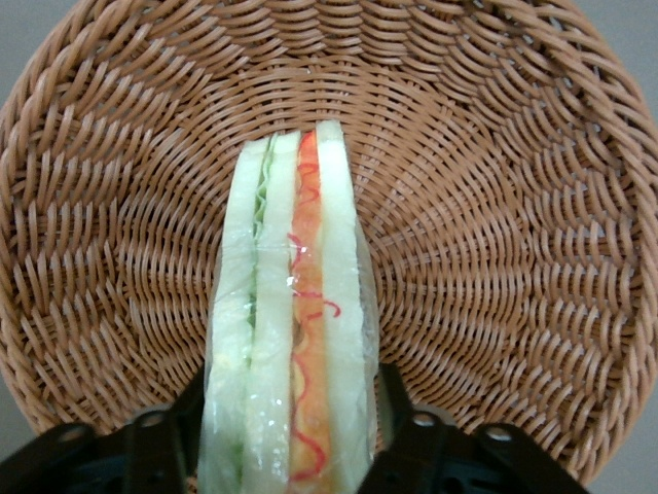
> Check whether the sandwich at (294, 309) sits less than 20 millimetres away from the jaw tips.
no
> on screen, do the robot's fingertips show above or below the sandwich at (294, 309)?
below
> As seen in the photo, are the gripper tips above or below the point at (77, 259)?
below
